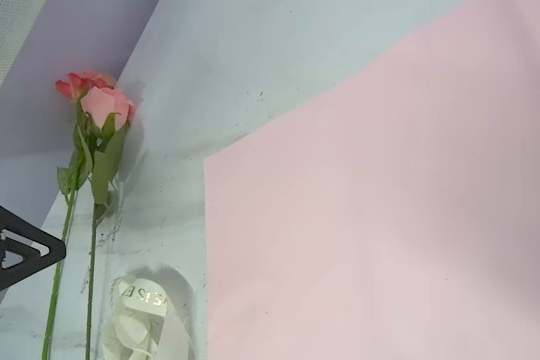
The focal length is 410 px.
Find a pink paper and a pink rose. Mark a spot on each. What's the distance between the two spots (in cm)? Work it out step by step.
Pink paper: at (446, 243), depth ~ 23.2 cm
Pink rose: at (105, 102), depth ~ 49.0 cm
Gap in the image plane ~ 33.5 cm
Depth gap = 49.0 - 23.2 = 25.8 cm
Total distance = sqrt(gap in the image plane**2 + depth gap**2) = sqrt(33.5**2 + 25.8**2) = 42.3 cm
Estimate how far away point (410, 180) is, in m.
0.259
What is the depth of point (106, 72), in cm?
59.5
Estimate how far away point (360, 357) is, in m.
0.241
